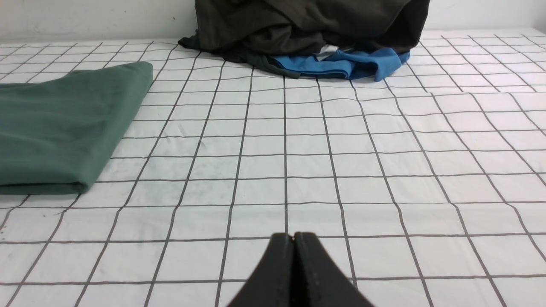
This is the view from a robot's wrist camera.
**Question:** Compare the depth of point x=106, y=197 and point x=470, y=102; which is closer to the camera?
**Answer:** Point x=106, y=197.

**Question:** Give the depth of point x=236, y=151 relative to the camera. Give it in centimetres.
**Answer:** 41.3 cm.

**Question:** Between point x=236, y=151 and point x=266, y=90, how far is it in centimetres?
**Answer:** 15.3 cm.

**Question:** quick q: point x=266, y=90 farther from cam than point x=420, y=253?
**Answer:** Yes.

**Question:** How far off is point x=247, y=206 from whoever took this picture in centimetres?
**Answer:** 34.2 cm.

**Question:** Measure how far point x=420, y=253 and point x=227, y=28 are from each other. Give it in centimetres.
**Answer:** 46.2 cm.

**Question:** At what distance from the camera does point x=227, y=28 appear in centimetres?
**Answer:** 61.1 cm.

